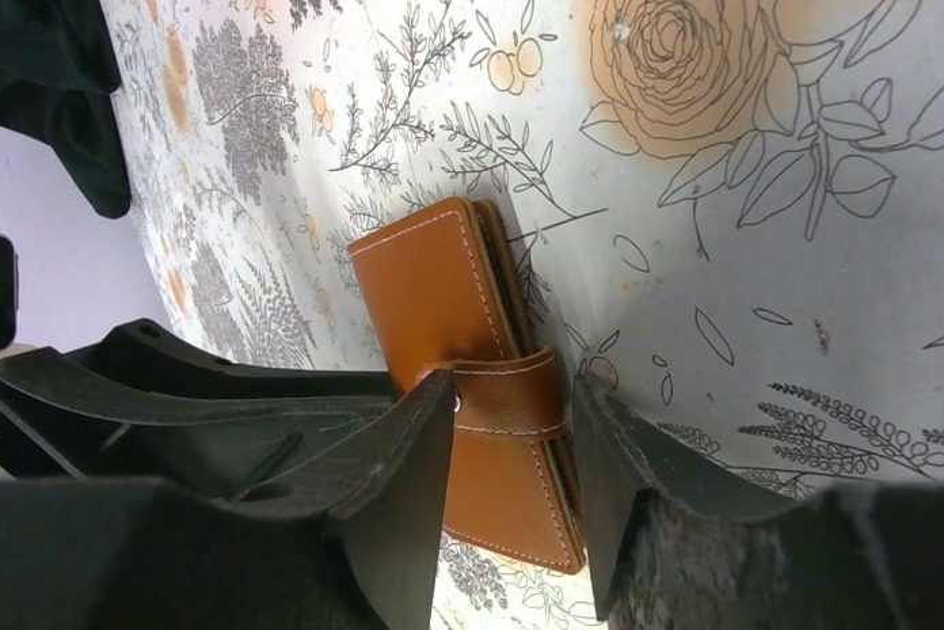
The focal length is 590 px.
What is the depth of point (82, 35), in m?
0.441
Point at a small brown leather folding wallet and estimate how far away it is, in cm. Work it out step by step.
Position in the image: (433, 264)
Edge pixels: (418, 212), (545, 566)
Apparent size = sqrt((545 - 418)^2 + (566 - 212)^2) = 376 px
Real size: about 10.8 cm
Distance from the camera = focal length * real size / apparent size = 590 * 10.8 / 376 = 16.9 cm
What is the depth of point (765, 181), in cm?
10.0
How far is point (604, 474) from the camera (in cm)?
10.0
